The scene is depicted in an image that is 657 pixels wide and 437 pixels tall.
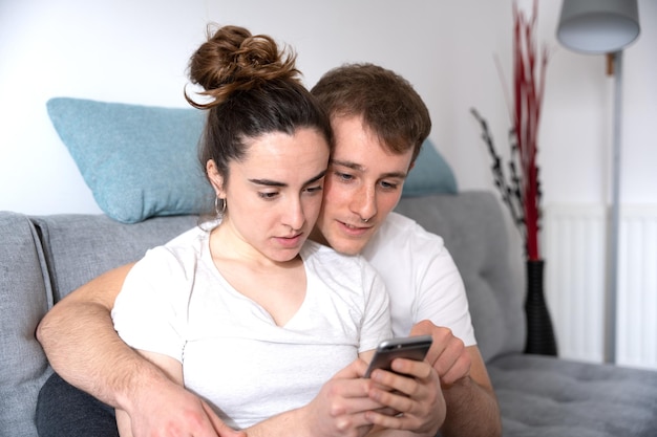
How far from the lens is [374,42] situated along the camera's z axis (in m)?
2.59

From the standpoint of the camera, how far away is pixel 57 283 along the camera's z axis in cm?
130

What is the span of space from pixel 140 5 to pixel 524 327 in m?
1.71

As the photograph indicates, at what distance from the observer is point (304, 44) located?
2275mm

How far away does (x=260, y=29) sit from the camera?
2074mm

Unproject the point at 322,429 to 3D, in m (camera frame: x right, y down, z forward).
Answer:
(-0.01, 0.30, 0.99)

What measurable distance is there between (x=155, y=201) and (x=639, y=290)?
2.41 m

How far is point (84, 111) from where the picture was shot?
149cm

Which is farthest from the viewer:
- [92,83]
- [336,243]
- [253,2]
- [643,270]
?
[643,270]

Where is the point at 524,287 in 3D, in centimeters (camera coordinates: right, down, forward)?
(101, 36, 355)

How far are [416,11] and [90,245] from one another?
1.90m

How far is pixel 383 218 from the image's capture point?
4.66 feet

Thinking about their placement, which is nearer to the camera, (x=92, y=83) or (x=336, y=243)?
(x=336, y=243)

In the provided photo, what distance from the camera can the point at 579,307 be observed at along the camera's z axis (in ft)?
10.7

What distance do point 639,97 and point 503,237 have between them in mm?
1162

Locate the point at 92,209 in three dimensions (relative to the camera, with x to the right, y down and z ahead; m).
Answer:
(-0.56, -0.02, 1.64)

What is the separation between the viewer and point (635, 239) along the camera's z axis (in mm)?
3072

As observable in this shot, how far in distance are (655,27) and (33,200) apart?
9.05 ft

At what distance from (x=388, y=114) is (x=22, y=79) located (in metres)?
0.80

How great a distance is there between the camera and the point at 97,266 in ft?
4.41

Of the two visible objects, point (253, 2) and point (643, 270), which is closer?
point (253, 2)

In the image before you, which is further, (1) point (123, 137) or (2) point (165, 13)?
(2) point (165, 13)

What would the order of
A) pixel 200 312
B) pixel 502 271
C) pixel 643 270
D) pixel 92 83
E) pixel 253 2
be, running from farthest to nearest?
pixel 643 270, pixel 502 271, pixel 253 2, pixel 92 83, pixel 200 312
